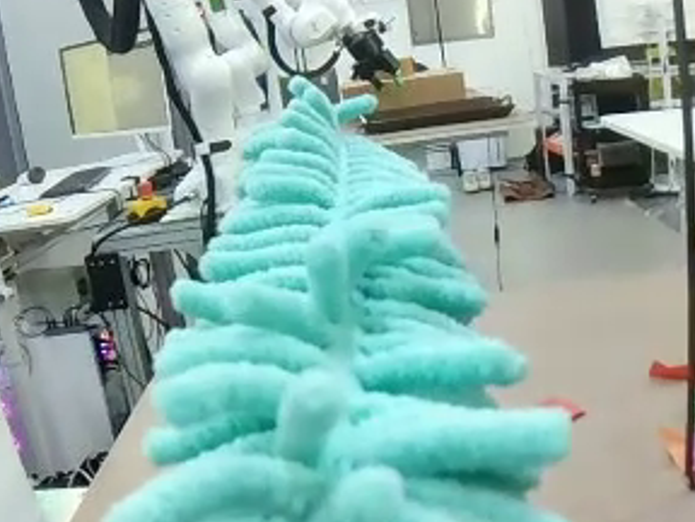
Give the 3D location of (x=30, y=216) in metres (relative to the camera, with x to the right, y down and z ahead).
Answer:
(-0.848, -0.124, 2.221)

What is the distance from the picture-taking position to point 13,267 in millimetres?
2401

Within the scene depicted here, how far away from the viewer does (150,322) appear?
235.1 centimetres

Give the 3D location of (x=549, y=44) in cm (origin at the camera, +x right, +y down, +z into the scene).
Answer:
(153.6, -164.0, 635.4)

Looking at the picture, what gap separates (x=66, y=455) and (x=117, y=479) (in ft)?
6.12

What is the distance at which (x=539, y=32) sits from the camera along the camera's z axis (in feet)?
20.71

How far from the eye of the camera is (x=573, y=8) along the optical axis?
20.977 ft

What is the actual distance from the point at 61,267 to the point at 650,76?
4.31 meters

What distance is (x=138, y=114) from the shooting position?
2.94m

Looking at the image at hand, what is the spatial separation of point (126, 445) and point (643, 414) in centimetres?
38.6

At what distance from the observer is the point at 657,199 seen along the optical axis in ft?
16.36

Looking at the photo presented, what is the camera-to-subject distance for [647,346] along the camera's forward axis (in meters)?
0.69

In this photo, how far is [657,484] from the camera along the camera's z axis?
49.1 centimetres

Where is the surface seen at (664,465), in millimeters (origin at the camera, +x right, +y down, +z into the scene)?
(201, 126, 512)

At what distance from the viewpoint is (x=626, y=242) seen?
13.489ft
